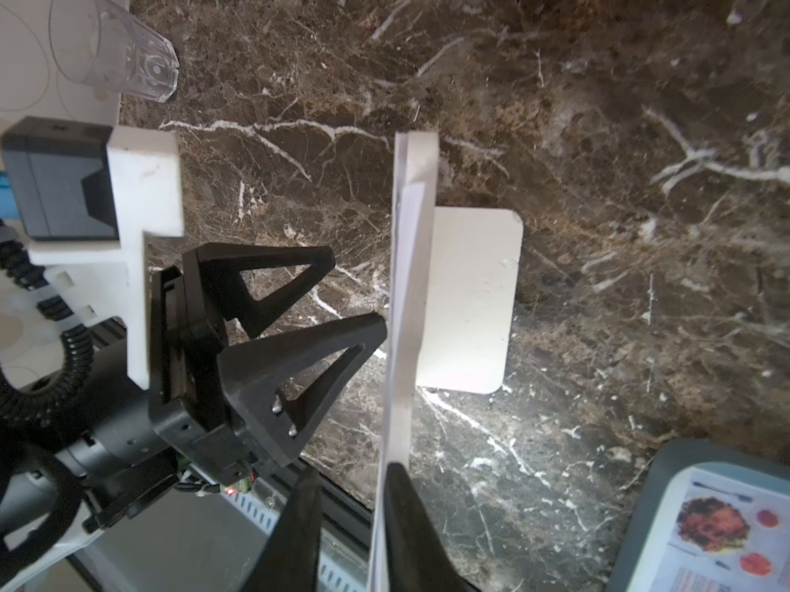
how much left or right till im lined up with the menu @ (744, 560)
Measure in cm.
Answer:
28 to the right
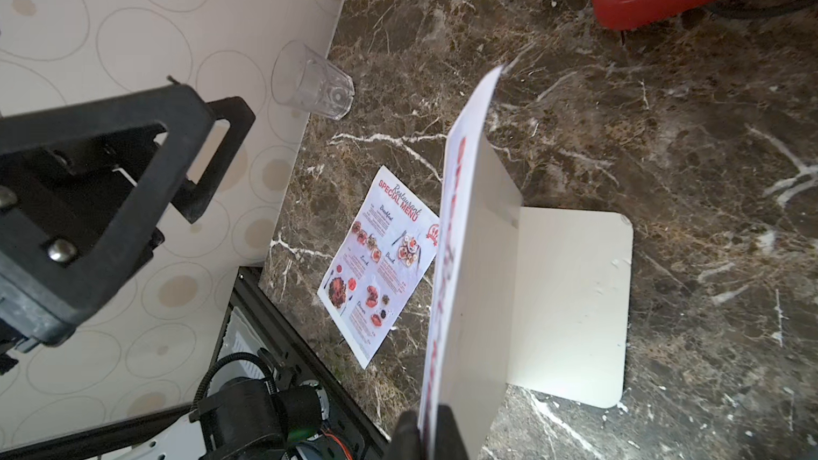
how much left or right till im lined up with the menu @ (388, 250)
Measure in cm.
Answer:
5 to the left
